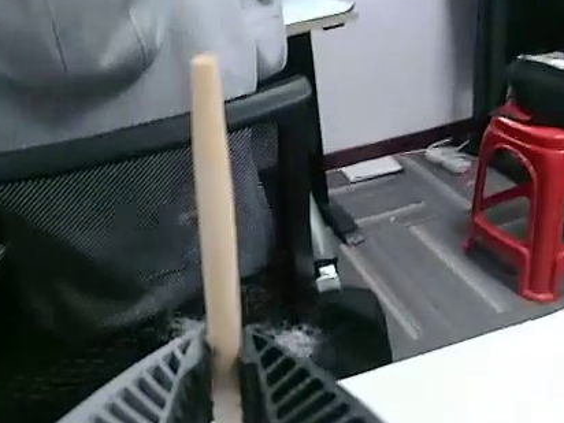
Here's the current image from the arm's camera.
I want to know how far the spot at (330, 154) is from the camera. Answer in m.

2.314 metres.

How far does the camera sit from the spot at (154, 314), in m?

0.745 metres.

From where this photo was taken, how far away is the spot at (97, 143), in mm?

554 millimetres.

